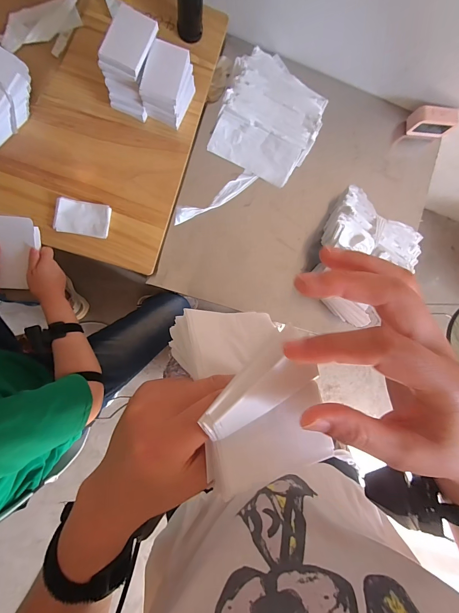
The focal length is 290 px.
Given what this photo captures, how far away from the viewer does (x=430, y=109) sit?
3.104ft

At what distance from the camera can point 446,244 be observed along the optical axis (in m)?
1.824

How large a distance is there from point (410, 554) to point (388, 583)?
16.9 centimetres

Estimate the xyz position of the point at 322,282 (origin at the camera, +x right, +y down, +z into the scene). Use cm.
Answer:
(4.7, -1.2, 14.7)

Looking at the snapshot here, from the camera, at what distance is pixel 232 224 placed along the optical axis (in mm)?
930

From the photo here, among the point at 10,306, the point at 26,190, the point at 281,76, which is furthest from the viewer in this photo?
the point at 10,306

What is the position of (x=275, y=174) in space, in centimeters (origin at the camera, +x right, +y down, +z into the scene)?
(14.4, -41.6, 92.8)

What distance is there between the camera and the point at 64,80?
2.623 ft

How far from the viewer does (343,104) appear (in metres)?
1.003

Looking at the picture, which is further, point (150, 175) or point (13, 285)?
point (150, 175)

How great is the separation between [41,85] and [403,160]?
3.714 ft

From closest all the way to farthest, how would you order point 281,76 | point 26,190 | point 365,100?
1. point 26,190
2. point 281,76
3. point 365,100

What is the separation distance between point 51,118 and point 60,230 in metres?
0.312

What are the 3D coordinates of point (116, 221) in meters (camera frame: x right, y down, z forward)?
(-0.309, -0.231, 0.804)

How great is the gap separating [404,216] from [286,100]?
562 millimetres

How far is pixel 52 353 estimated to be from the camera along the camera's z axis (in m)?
0.618

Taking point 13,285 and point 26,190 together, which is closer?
point 13,285

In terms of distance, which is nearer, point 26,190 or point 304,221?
point 26,190

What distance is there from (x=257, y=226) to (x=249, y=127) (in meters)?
0.286

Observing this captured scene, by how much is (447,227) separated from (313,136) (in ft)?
4.516

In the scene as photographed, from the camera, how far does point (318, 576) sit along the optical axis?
0.607 feet

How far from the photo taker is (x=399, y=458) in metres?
0.148

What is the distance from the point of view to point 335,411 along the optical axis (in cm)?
14.4
